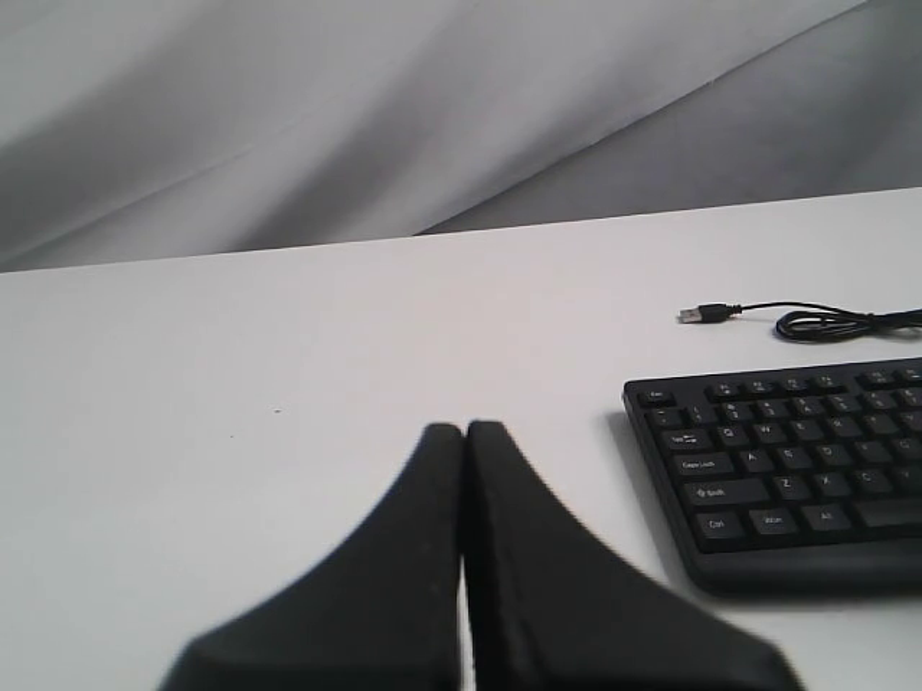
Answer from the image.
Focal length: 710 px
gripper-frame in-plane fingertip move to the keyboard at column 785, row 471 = 16.2 cm right, 12.8 cm down
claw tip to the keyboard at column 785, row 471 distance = 29.3 cm
